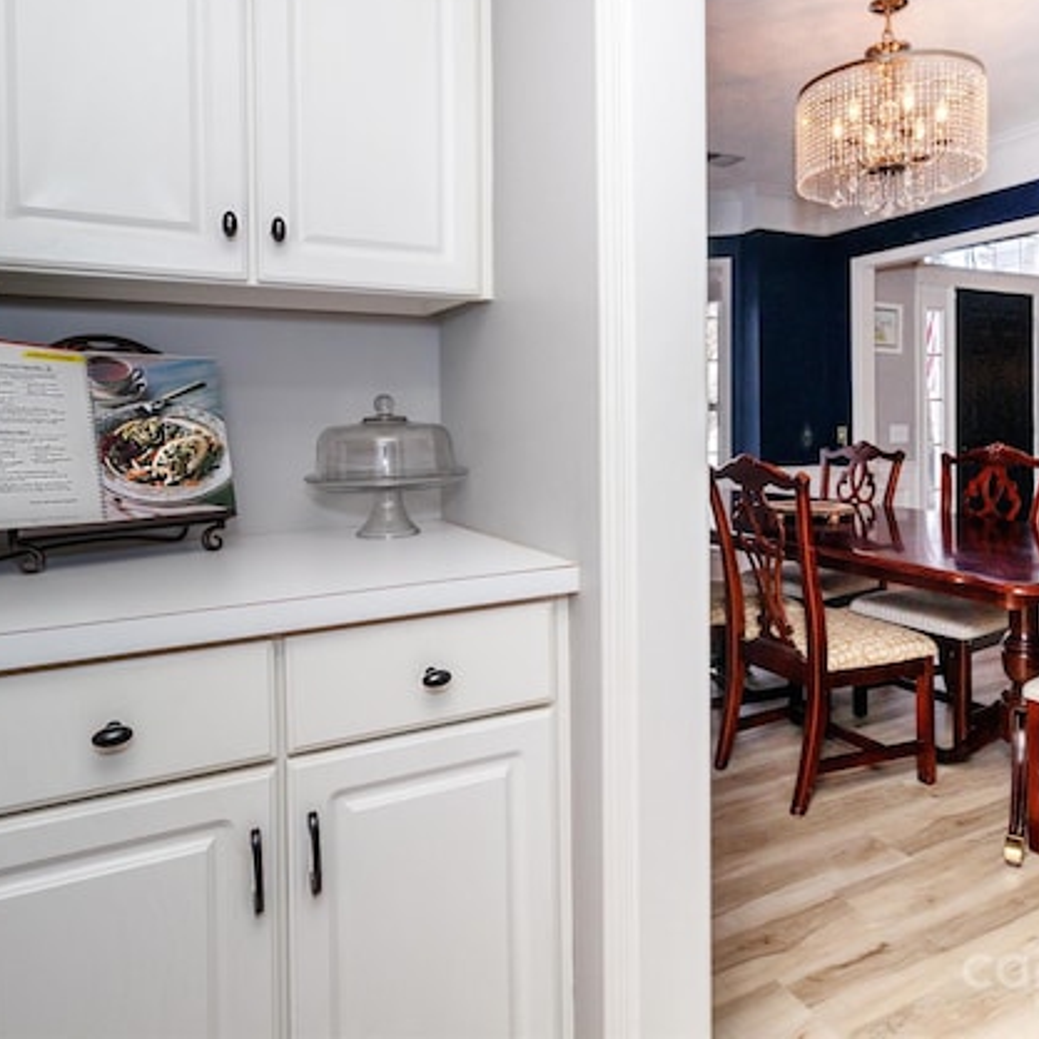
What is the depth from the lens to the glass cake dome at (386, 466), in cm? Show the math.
Edge pixels: (322, 431), (418, 533)
True size across the line of sight: about 27.7 cm
Apparent size = sqrt((418 - 322)^2 + (533 - 431)^2) = 140 px
Focal length: about 830 px
Depth = focal length * true size / apparent size = 830 * 27.7 / 140 = 164.2 cm
